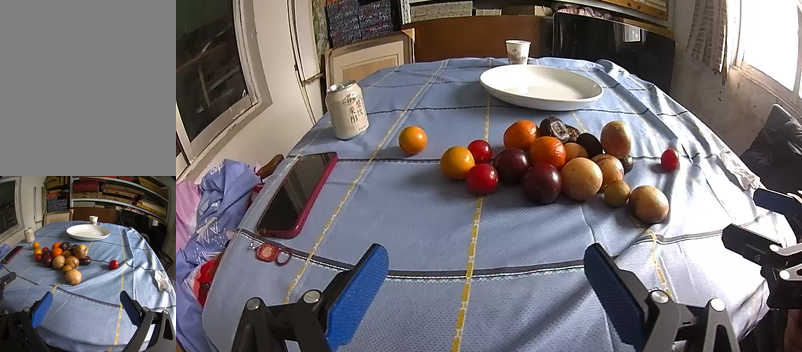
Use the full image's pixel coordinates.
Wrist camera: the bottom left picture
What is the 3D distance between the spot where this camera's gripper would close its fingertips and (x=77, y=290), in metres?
0.07

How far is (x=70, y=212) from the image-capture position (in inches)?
51.88

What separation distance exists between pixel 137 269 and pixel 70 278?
0.23m

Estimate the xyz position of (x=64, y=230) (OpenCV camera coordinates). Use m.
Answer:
(-0.170, -0.249, 0.562)

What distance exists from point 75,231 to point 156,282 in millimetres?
519

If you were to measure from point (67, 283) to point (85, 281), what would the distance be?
4.5 centimetres

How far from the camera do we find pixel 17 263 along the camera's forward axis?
0.27m

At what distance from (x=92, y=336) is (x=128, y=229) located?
805 mm

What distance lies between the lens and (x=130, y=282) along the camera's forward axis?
22.0cm

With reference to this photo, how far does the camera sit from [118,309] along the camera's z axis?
6.15 inches

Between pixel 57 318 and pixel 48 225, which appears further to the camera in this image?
pixel 48 225

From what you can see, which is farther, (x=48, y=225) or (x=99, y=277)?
(x=48, y=225)

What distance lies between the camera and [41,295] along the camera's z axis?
0.15 m

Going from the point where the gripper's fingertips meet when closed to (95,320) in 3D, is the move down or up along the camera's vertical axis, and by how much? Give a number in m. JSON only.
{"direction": "down", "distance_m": 0.065}

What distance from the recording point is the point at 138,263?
293mm

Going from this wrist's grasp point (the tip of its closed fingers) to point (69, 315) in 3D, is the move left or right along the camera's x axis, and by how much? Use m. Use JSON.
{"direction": "left", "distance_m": 0.036}

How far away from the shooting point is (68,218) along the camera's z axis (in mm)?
1369

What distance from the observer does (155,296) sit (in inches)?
6.92

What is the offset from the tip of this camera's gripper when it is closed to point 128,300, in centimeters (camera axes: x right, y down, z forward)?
(4.7, -0.2, -4.6)

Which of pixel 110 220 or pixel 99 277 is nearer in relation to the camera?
pixel 99 277

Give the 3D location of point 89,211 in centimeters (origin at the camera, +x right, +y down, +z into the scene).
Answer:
(2.8, -95.2, 129.7)

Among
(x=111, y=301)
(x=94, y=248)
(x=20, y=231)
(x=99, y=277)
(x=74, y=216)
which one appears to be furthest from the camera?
(x=74, y=216)

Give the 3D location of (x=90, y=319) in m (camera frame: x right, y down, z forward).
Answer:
(0.006, 0.107, 0.135)

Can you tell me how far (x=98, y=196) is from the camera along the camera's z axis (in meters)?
1.09

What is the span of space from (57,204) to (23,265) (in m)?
1.71

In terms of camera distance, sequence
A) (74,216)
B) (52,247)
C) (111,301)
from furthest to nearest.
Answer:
(74,216) > (52,247) > (111,301)

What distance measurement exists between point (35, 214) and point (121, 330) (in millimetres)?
1928
